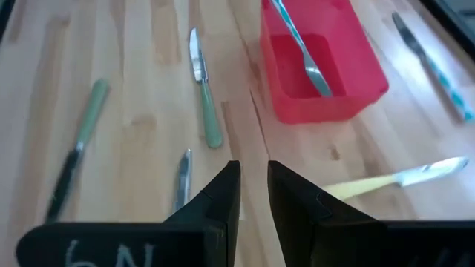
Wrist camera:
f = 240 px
Query: Relative to the gripper, how far over to the left or right is the yellow-handled knife @ x=386, y=180 in cm?
Result: My estimate is 16.4 centimeters to the right.
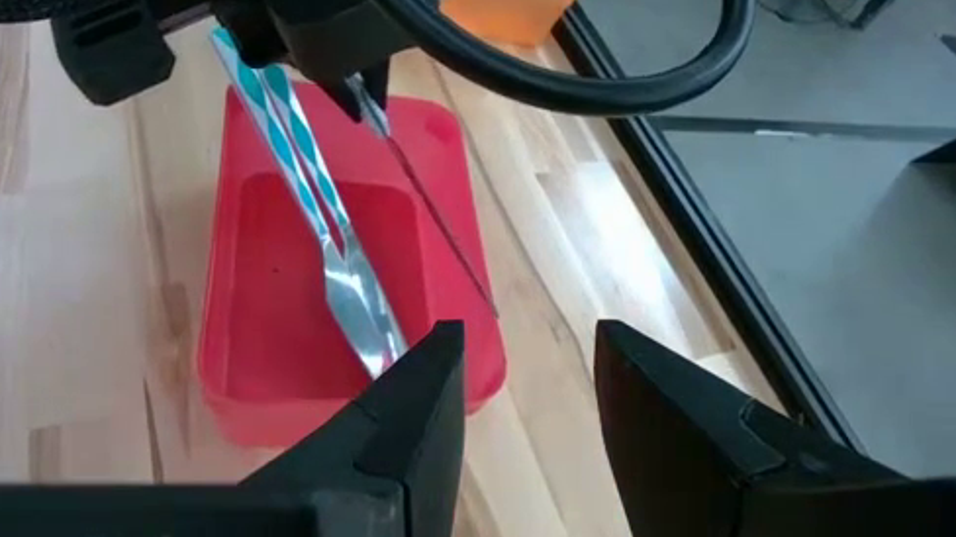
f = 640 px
Query: Relative to the gripper, how far over to the left or right is the blue-handled knife @ x=441, y=234 in cm?
Result: My estimate is 3.6 centimeters to the left.
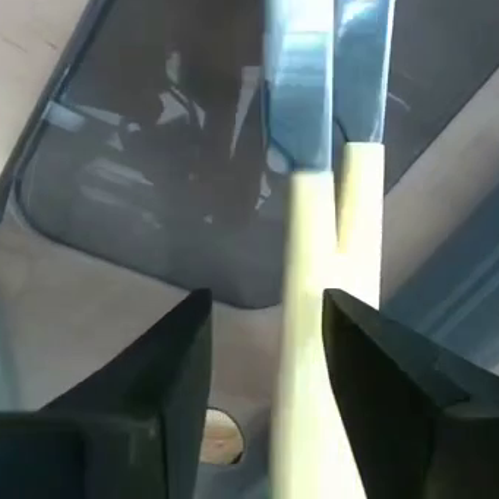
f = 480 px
Query: Relative to the gripper, how far over to the left or right is the grey bin @ x=133, y=133 in cm?
Result: My estimate is 4.2 centimeters to the left.
